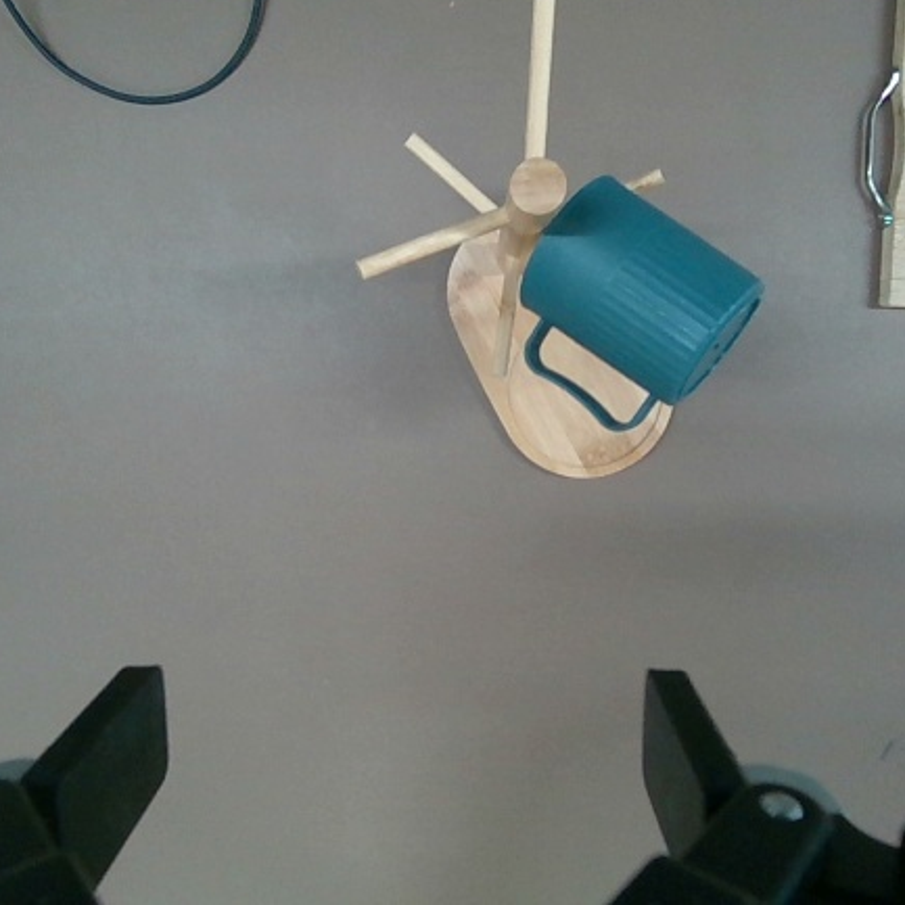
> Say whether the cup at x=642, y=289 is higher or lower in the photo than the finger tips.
higher
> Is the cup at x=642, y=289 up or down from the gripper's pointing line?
up
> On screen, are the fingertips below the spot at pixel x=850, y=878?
no
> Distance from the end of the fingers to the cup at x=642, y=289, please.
10.5in
